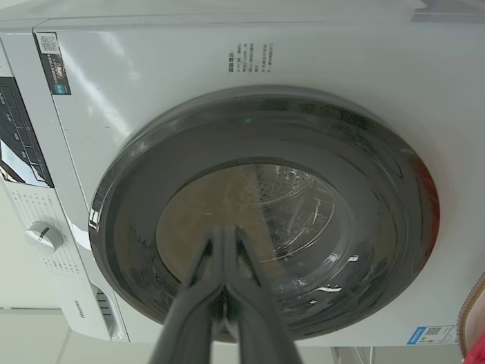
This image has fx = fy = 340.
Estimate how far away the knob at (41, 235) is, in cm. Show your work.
Actual span ~ 5.2 cm
Endpoints: (31, 225), (56, 249)
Span in the image = sqrt((56 - 31)**2 + (249 - 225)**2) = 35 px
Depth = focal length * actual span / span in the image = 340 * 5.2 / 35 = 50.5 cm
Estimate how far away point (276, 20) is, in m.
0.339
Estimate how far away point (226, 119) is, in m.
0.355
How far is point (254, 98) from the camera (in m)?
0.344
